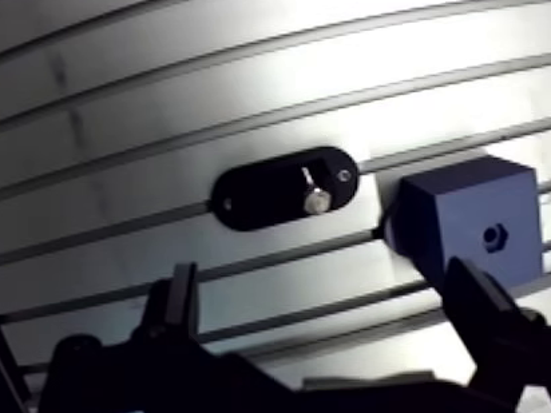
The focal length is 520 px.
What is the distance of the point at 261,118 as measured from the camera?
356 mm

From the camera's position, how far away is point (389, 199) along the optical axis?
36.7 cm

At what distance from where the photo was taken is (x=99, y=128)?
1.133 feet

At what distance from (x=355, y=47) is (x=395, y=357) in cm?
23.5

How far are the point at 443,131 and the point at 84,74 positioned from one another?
26.0 cm

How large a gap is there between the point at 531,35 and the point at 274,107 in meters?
0.210

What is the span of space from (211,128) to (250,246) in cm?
8.8

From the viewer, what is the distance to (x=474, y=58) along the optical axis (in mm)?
348

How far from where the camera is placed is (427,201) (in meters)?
0.310

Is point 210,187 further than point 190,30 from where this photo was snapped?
Yes

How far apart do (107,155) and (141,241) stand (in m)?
0.067

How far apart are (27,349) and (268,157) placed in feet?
0.831

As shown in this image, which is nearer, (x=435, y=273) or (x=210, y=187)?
(x=435, y=273)

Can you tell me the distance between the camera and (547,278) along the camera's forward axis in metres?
0.387

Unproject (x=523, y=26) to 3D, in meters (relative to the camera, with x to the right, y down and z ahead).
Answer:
(0.193, -0.138, 0.344)

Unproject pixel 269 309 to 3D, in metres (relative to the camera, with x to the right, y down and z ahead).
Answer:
(-0.004, 0.077, 0.380)

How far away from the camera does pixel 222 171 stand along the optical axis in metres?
0.357

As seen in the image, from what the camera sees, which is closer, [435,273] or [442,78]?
[435,273]

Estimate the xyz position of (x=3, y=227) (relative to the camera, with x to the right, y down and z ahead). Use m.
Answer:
(-0.209, 0.016, 0.356)

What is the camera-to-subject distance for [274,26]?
0.337 meters

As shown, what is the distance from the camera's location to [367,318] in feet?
1.274
